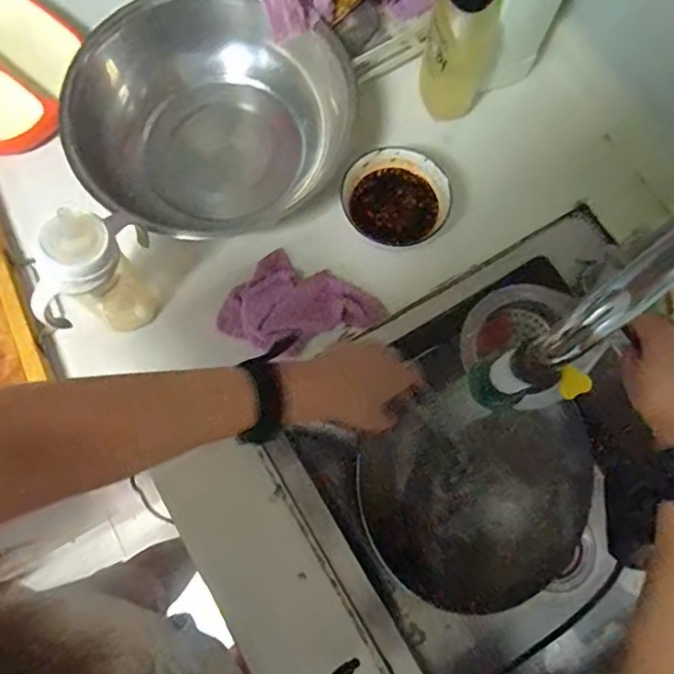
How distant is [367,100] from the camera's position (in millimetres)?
639

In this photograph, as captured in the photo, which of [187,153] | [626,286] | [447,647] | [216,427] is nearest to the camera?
[626,286]

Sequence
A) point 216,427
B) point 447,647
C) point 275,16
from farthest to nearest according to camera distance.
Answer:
1. point 447,647
2. point 275,16
3. point 216,427

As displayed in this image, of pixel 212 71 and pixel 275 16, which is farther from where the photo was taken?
pixel 212 71

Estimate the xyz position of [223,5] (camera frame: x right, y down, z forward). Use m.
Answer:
(-0.127, -0.373, 0.645)

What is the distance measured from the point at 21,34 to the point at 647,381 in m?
0.804

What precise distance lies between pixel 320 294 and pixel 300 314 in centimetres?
2.9

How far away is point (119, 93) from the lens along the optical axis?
0.610 metres

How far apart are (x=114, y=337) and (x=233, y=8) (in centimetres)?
39.2

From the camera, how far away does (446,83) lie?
62.1cm

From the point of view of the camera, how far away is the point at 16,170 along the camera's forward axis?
670mm

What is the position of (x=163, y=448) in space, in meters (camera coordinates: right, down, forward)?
(-0.116, 0.075, 0.383)

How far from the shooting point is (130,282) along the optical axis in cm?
62.2

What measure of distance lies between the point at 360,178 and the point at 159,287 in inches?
9.72

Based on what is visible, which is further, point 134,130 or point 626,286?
point 134,130

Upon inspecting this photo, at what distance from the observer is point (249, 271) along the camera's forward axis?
0.620m

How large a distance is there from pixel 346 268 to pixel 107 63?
1.076ft

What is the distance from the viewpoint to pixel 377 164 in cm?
61.2

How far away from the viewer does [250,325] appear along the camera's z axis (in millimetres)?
589

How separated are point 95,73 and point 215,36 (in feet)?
0.481

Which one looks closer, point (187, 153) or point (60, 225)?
point (60, 225)

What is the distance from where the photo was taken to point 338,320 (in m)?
0.602

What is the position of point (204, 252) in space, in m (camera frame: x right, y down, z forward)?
(-0.145, -0.093, 0.628)
